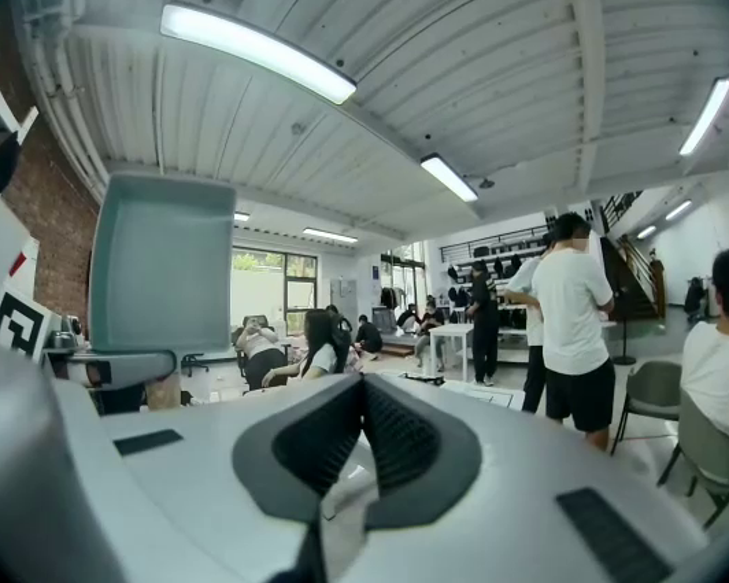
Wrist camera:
**Of the spot at column 295, row 140 and the spot at column 269, row 243, which has the smaller depth?**
The spot at column 295, row 140

**What's the distance from my viewpoint to the spot at column 346, row 111? In m, please.**
1.30 m

**Quick check: how far is the spot at column 269, row 243 from the spot at column 302, row 254? In m, please.**
0.88 m

**As seen in the photo, which lies farther from the camera: the spot at column 302, row 254 or the spot at column 380, row 157?**
The spot at column 302, row 254

**depth of the spot at column 417, row 251
In m, please.**
5.09 m

**Estimate the distance between the camera and the spot at column 274, row 284. In m, please.**
4.84 m

